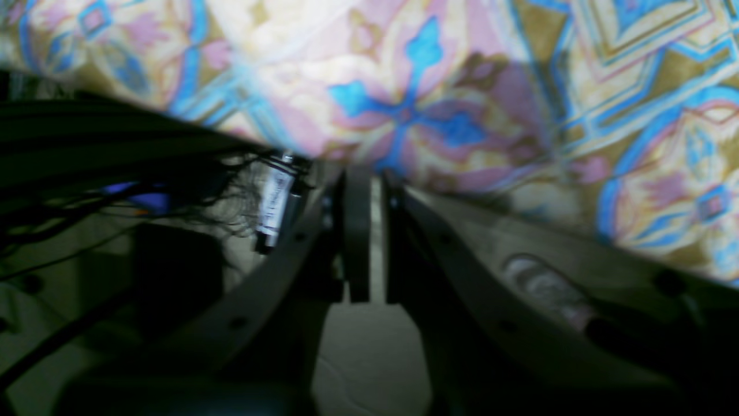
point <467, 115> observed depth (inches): 5
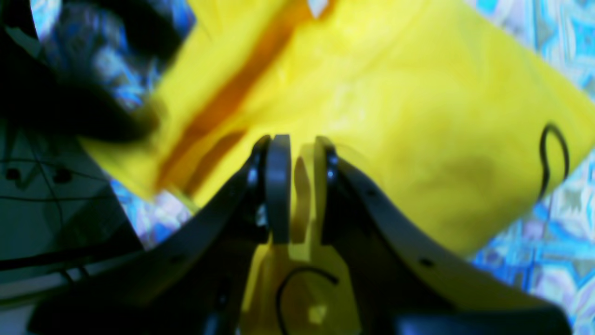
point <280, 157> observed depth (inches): 4
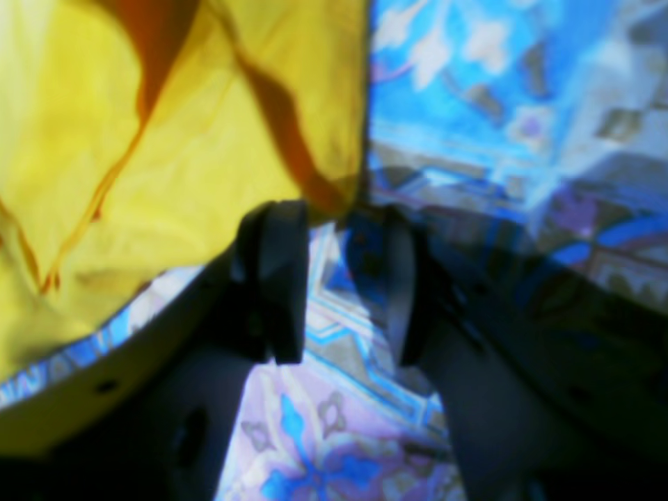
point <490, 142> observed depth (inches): 4
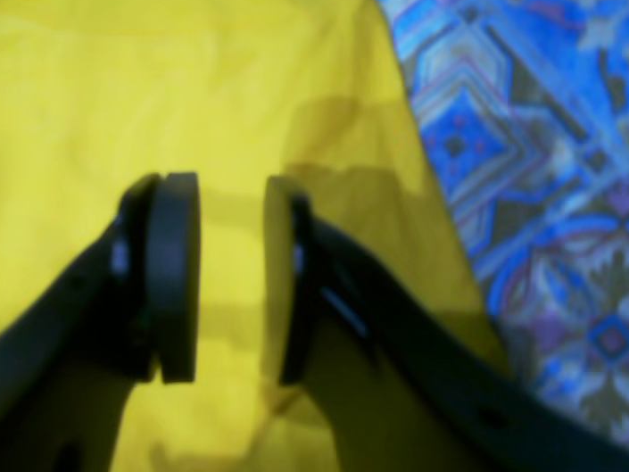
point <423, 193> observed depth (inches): 8
